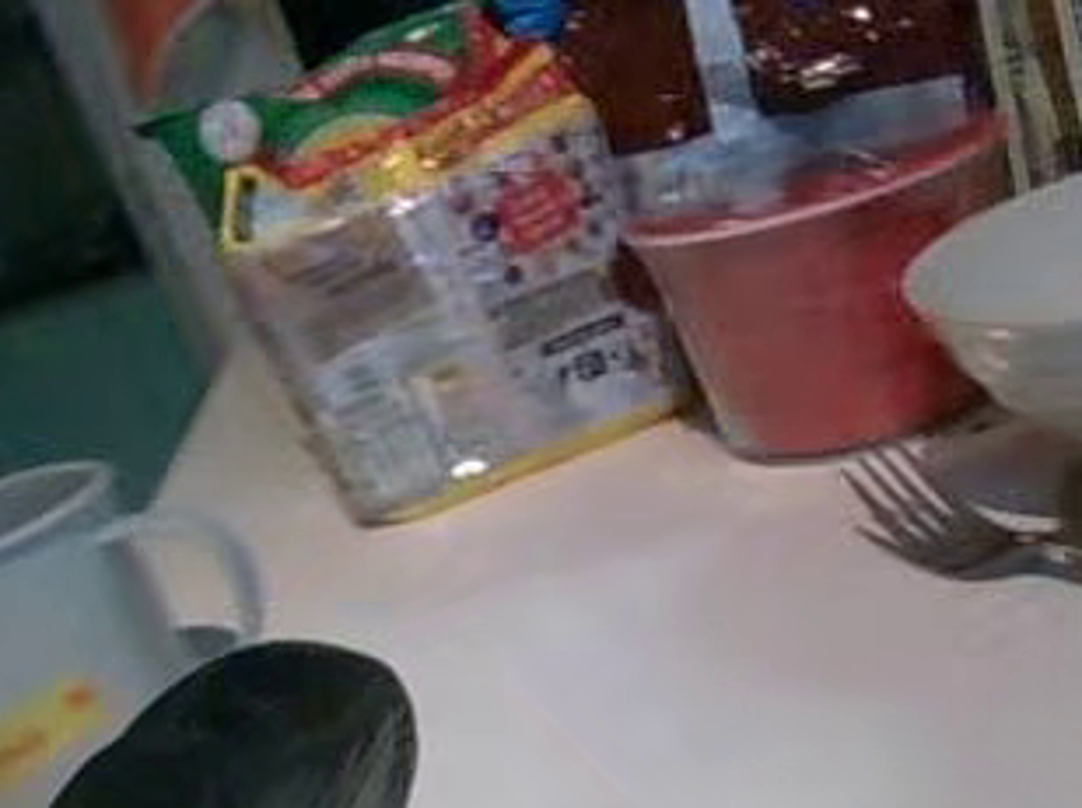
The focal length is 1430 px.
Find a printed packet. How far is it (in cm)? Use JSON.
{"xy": [421, 250], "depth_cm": 49.3}
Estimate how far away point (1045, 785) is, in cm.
26.6
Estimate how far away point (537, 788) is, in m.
0.32
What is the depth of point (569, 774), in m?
0.32
